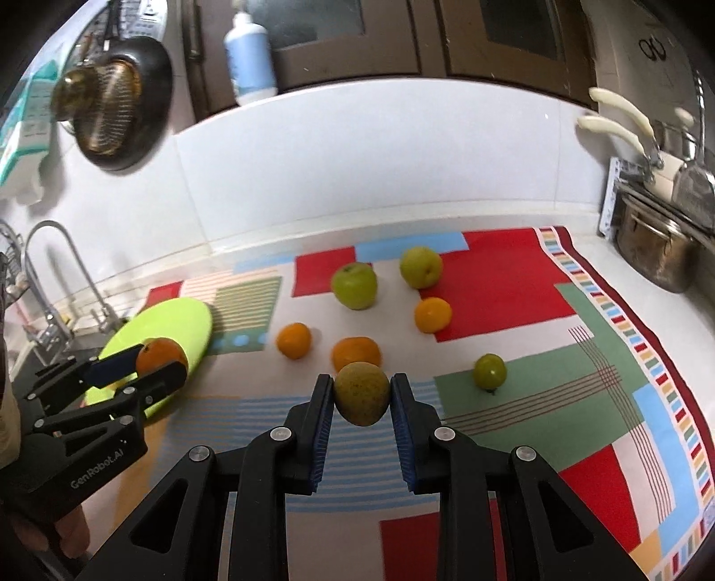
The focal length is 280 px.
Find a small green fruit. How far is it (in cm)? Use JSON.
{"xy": [353, 283], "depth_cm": 27.7}
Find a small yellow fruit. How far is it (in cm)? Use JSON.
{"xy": [361, 390], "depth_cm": 10.4}
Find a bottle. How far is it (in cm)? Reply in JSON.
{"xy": [249, 87], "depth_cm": 25.6}
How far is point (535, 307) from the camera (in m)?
0.263
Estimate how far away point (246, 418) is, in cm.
20.7
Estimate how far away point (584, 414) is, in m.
0.158
